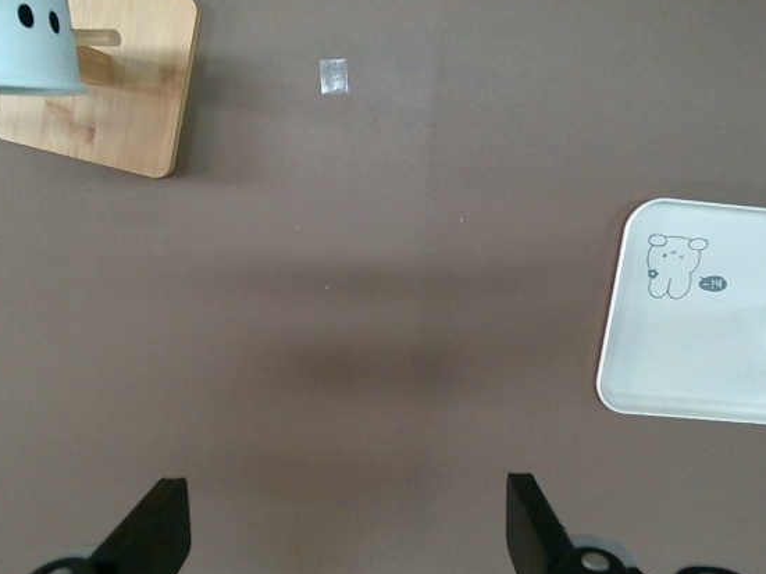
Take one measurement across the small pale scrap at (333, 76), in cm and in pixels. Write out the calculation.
Physical size ≈ 2.9 cm
Opposite edges: (332, 61), (335, 94)
Size in the image = √((335 - 332)² + (94 - 61)²) = 33 px
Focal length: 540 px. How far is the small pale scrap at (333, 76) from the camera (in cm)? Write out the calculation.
Depth = focal length · physical size / size in the image = 540 · 2.9 / 33 = 47.5 cm
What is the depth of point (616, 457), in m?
0.57
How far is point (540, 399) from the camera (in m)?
0.55
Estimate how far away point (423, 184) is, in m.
0.50
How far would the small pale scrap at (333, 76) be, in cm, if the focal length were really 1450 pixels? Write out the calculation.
Depth = focal length · physical size / size in the image = 1450 · 2.9 / 33 = 127.4 cm
